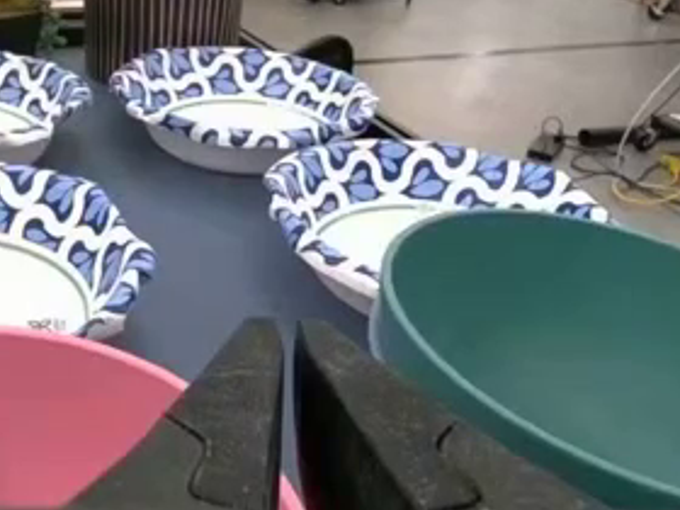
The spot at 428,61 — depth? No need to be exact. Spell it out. three hundred fifty-eight centimetres
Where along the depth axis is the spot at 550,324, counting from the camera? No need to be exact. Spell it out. thirty-two centimetres
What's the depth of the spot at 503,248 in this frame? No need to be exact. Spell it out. thirty-one centimetres
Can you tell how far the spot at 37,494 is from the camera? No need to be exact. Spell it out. twenty centimetres
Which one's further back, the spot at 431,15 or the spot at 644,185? the spot at 431,15
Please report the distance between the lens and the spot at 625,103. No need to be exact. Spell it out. three hundred fifty centimetres
